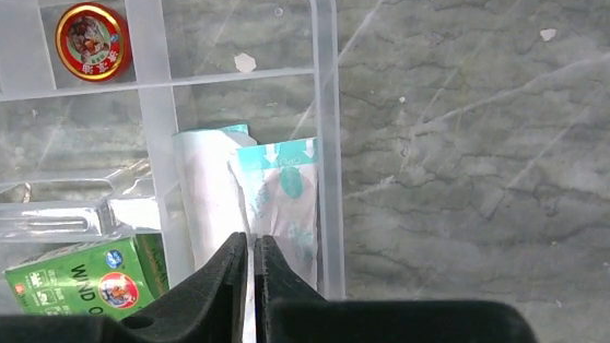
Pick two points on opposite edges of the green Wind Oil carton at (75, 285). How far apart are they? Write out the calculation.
Physical span ≈ 5.8 cm
Opposite edges: (15, 294), (165, 272)
Apparent span = sqrt((165 - 15)^2 + (294 - 272)^2) = 152 px
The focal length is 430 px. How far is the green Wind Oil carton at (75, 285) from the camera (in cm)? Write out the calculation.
Distance from the camera = focal length * physical span / apparent span = 430 * 5.8 / 152 = 16.4 cm
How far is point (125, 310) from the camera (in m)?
0.159
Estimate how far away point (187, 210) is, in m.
0.167
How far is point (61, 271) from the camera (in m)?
0.159
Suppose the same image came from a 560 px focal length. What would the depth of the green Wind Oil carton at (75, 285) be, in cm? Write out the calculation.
Distance from the camera = focal length * physical span / apparent span = 560 * 5.8 / 152 = 21.4 cm
